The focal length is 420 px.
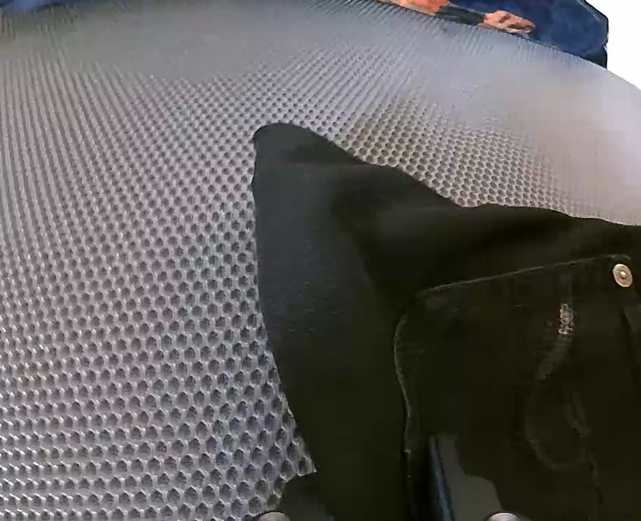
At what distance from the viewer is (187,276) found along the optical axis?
0.518 feet

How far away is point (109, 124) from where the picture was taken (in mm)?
198

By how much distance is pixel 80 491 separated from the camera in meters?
0.11

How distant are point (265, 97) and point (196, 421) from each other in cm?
17.3

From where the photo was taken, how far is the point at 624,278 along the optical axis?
140 mm

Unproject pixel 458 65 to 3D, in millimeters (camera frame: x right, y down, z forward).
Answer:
(97, -153, 285)

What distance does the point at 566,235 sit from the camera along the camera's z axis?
151mm

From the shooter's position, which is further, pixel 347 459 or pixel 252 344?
pixel 252 344

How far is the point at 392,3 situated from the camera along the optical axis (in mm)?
320

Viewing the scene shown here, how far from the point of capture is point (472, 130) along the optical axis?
0.24 metres

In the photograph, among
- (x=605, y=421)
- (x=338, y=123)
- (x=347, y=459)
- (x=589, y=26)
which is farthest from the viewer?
(x=589, y=26)

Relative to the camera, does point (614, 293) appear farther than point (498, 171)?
No

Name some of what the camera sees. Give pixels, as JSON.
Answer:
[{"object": "grey mesh mattress", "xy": [44, 280]}]

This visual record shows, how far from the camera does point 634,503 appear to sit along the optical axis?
105mm

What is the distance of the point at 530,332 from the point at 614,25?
19.57 inches

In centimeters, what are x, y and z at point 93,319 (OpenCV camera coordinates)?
(-8.7, 1.8, 14.2)

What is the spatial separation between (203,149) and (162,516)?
0.16 meters

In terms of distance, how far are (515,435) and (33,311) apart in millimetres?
186
